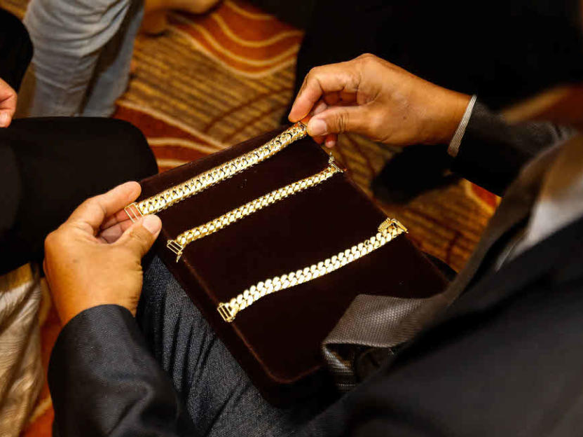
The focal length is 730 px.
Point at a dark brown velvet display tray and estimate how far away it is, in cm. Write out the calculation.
Position in the image: (278, 253)
Edges: (162, 173), (345, 307)
Size in pixels = √((345 - 162)² + (307 - 173)²) = 227 px
Actual size ≈ 22.2 cm
Depth = focal length · actual size / size in pixels = 730 · 22.2 / 227 = 71.4 cm
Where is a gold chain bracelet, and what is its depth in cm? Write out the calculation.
Position in the image: (310, 271)
Edges: (219, 313), (404, 226)
Size in pixels = √((404 - 219)² + (313 - 226)²) = 204 px
Actual size ≈ 19.7 cm
Depth = focal length · actual size / size in pixels = 730 · 19.7 / 204 = 70.5 cm
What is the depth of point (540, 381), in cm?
47.6
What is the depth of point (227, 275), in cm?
69.8
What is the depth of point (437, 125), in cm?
84.0
